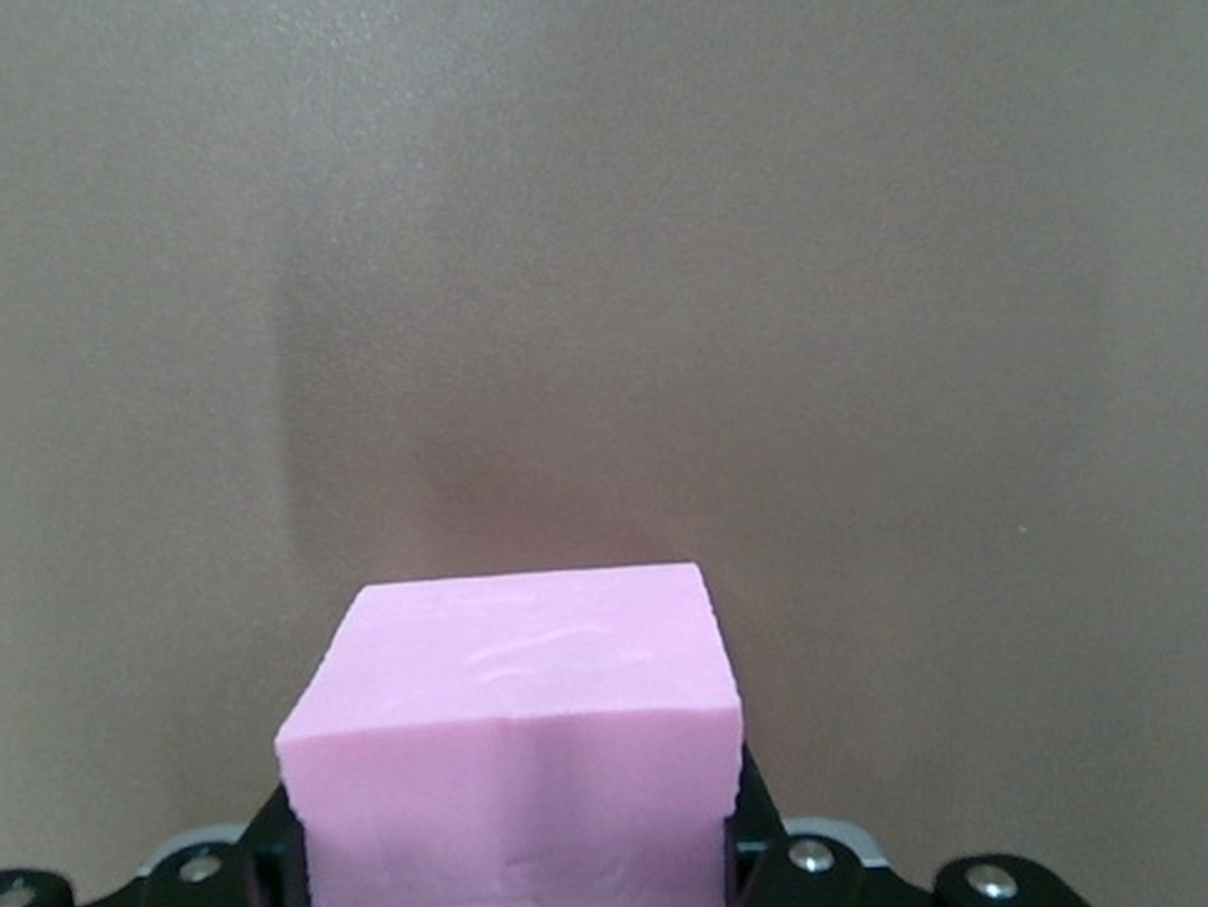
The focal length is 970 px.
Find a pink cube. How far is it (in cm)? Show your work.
Position in the image: (514, 746)
Endpoints: (287, 786), (736, 786)
Span in the image = 736 - 287 = 449 px
Physical span ~ 5.6 cm
Depth = focal length * physical span / span in the image = 970 * 5.6 / 449 = 12.1 cm
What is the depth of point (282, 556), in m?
0.179
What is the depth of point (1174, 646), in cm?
18.4
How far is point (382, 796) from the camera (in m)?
0.120
